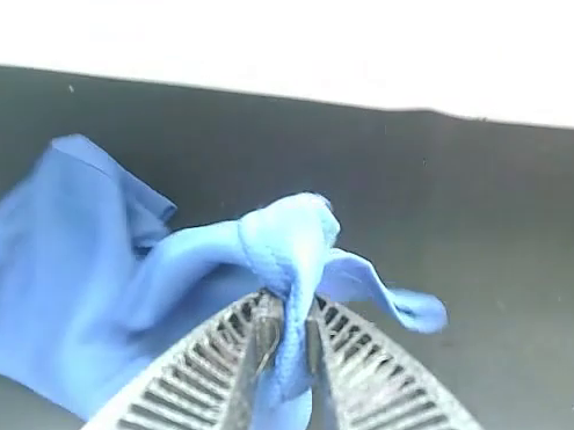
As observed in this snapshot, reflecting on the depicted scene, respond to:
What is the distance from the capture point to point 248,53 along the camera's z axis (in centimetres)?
43.9

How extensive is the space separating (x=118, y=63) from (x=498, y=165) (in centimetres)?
31.6

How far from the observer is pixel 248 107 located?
1.385ft

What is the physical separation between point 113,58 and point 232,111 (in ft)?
0.369

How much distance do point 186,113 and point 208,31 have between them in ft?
0.227

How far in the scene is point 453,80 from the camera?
0.431 meters

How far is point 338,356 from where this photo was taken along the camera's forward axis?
0.106 meters

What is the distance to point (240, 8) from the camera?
412 millimetres

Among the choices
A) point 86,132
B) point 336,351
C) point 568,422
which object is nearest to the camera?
point 336,351

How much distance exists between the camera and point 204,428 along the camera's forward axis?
0.287ft

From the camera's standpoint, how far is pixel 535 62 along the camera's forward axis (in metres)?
0.409

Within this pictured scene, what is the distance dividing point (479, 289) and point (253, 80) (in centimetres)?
24.3

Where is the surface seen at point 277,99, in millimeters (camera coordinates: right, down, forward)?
(-7, -94, 426)

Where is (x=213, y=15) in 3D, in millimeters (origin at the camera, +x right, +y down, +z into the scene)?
(-56, -155, 418)

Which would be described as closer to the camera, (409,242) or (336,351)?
(336,351)

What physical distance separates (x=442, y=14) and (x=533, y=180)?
0.144 m

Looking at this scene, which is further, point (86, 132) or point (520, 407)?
point (86, 132)

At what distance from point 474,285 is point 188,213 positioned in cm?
20.7

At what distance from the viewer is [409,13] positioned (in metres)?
0.396

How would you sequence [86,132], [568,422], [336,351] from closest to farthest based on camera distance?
[336,351] → [568,422] → [86,132]

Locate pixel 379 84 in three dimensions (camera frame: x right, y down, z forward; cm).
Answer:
(7.9, -11.1, 44.2)

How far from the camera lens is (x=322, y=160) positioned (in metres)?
0.399

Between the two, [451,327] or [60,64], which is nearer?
[451,327]
